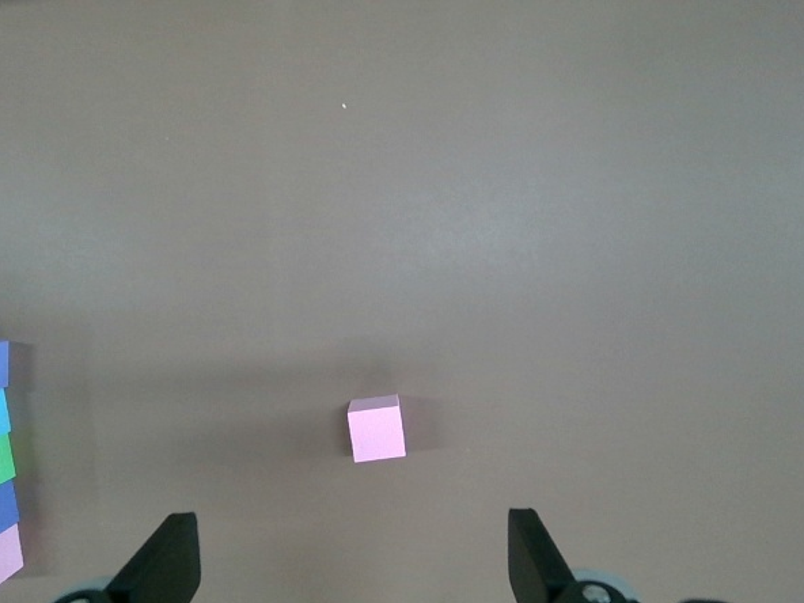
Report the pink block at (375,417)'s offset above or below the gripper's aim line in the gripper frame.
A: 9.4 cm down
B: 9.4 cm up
A: 9.4 cm down

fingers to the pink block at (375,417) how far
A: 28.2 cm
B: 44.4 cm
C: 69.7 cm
B: 44.4 cm

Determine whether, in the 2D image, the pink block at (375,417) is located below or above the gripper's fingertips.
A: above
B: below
A: above

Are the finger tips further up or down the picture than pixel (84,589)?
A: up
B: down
A: up

